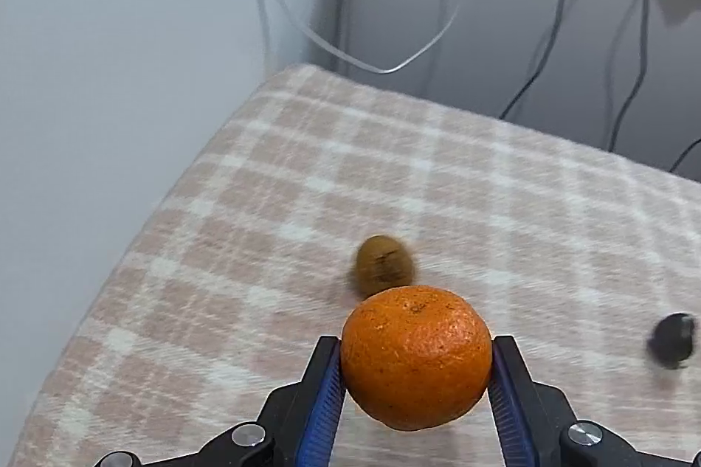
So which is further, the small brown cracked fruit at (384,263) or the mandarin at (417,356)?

small brown cracked fruit

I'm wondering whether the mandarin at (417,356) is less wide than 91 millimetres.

Yes

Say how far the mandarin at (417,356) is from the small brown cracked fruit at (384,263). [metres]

0.085

